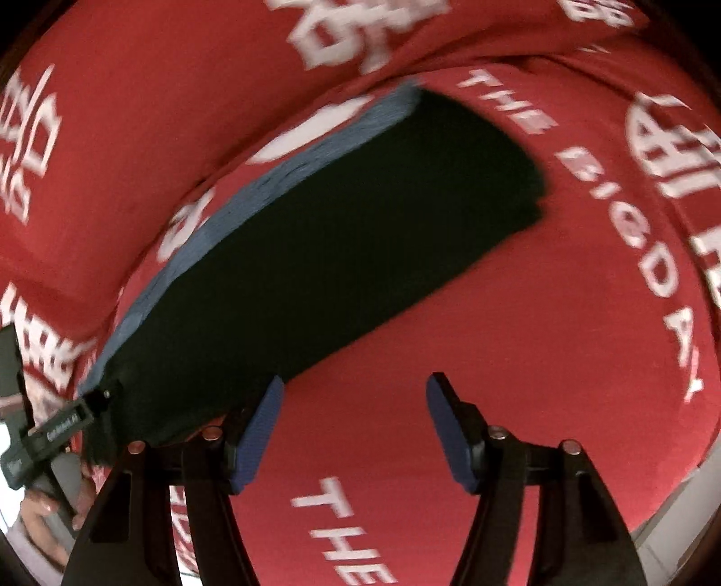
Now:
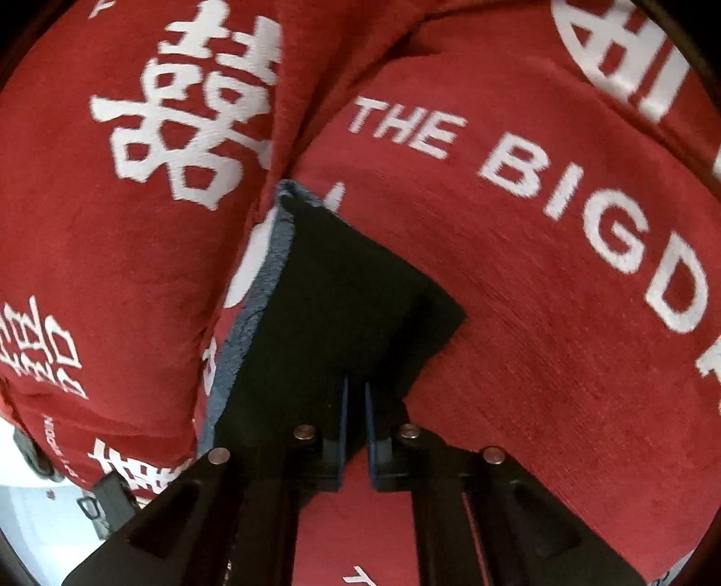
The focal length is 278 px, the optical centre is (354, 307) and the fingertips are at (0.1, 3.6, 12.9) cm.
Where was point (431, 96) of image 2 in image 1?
[532, 99]
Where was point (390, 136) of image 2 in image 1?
[493, 103]
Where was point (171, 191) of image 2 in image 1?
[291, 31]
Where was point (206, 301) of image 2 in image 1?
[229, 148]
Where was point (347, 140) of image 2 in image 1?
[455, 87]
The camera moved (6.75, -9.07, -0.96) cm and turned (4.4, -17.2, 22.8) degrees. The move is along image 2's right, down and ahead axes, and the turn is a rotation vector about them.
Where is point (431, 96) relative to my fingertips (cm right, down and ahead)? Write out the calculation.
Match in image 1: (532, 99)
Lens distortion: too large to triangulate
Depth by eye ≈ 14.2 cm
Right of the camera ≈ 5.2 cm
Down from the camera ≈ -14.2 cm
Offset = (right, down, depth) - fingertips = (5.2, -14.2, 14.2) - (0.1, 3.6, 12.9) = (5.1, -17.8, 1.3) cm
Between the fingers? no
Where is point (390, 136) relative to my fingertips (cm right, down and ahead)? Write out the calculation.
Match in image 1: (493, 103)
Lens distortion: too large to triangulate
Depth by eye ≈ 15.9 cm
Right of the camera ≈ 2.4 cm
Down from the camera ≈ -11.4 cm
Offset = (right, down, depth) - fingertips = (2.4, -11.4, 15.9) - (0.1, 3.6, 12.9) = (2.3, -15.0, 3.0) cm
Between the fingers? no
